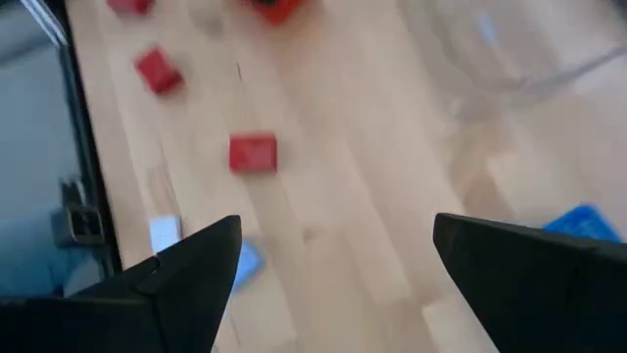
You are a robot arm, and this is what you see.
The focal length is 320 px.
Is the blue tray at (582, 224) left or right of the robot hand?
right
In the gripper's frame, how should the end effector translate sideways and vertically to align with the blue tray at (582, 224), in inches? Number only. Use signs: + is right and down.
[10.1, 3.9]
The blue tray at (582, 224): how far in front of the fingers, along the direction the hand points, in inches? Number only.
7.1
